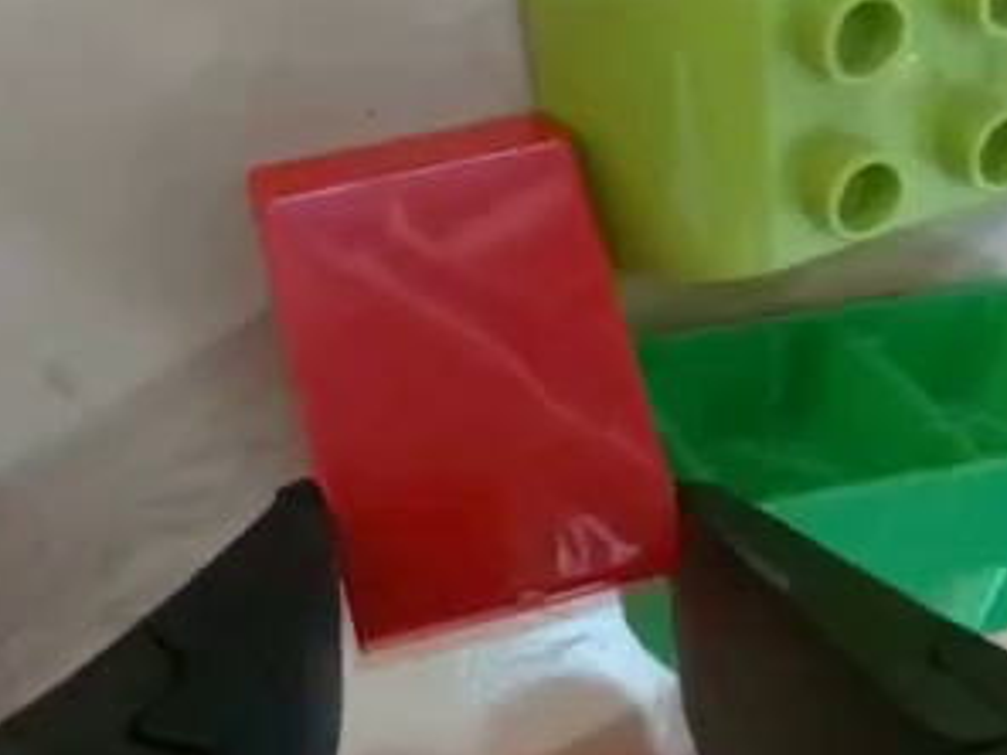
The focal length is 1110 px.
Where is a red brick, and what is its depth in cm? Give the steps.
Position in the image: (460, 372)
Edge pixels: (402, 140), (527, 610)
Size in pixels = sqrt((527 - 402)^2 + (610 - 140)^2) = 486 px
Physical size ≈ 4.5 cm
Distance = focal length * physical size / size in pixels = 1110 * 4.5 / 486 = 10.3 cm
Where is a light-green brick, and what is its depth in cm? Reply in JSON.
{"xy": [838, 49], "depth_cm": 10.0}
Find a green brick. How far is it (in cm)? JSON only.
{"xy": [903, 420], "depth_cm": 12.4}
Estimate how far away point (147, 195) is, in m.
0.108
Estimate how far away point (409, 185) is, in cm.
10.2
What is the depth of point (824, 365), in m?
0.136
